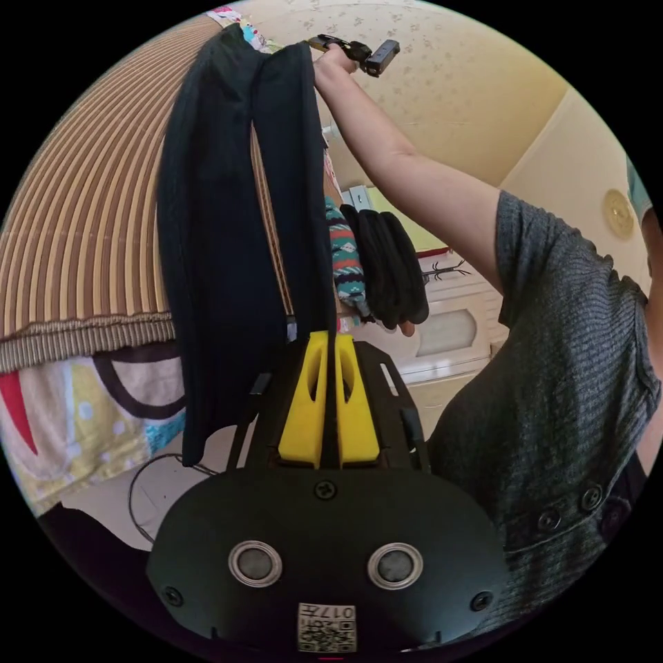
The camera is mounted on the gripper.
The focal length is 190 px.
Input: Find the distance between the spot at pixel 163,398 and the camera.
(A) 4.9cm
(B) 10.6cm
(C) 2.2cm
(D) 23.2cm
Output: B
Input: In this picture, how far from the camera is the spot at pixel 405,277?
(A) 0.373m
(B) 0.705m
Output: B
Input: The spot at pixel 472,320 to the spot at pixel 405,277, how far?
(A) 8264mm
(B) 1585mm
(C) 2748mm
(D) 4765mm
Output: C
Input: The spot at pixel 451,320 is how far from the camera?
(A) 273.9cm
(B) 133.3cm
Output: A
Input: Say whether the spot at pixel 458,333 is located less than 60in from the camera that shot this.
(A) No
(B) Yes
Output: A
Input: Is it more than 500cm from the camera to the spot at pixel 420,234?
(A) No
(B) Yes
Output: A
